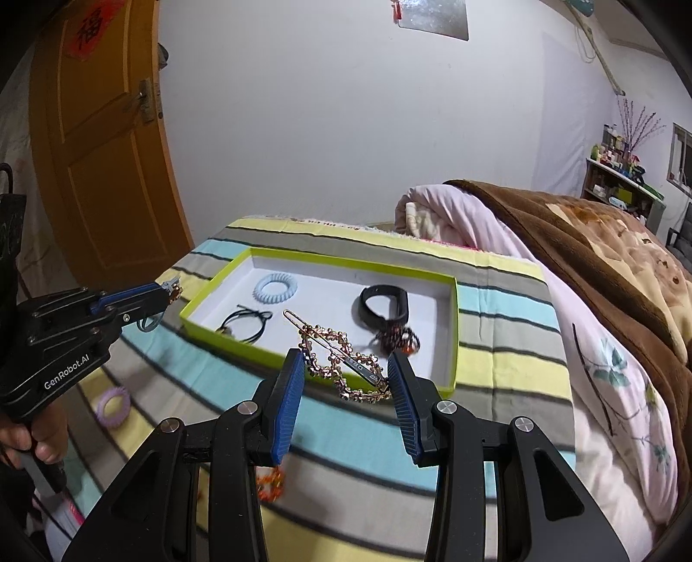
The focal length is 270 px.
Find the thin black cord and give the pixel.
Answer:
(246, 322)

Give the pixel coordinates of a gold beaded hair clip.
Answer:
(342, 364)

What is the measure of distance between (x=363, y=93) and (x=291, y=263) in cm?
109.8

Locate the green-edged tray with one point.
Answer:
(452, 327)

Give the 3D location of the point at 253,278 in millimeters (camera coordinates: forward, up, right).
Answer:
(354, 16, -126)

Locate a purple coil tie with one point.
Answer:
(113, 407)

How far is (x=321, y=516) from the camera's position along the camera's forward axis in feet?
0.444

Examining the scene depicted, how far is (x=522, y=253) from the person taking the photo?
1.420ft

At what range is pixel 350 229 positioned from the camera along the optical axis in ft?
1.491

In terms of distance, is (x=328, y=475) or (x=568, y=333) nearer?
(x=328, y=475)

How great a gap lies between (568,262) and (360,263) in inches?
19.06

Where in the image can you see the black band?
(382, 304)

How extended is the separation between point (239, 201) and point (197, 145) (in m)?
0.383

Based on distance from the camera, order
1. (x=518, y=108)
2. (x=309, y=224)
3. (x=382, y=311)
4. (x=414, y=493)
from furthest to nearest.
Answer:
(x=518, y=108) > (x=309, y=224) > (x=382, y=311) > (x=414, y=493)

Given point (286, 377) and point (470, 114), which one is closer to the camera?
point (286, 377)

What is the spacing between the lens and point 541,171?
131.5 centimetres

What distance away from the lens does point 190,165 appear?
1071 millimetres

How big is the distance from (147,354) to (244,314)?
13.6cm

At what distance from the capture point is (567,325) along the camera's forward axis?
0.306m

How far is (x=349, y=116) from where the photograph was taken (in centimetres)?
105.6

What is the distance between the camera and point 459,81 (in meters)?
0.955

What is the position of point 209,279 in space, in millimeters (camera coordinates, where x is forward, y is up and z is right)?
(358, 16, -199)

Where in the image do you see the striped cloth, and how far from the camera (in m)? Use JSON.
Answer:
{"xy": [497, 346], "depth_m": 0.242}
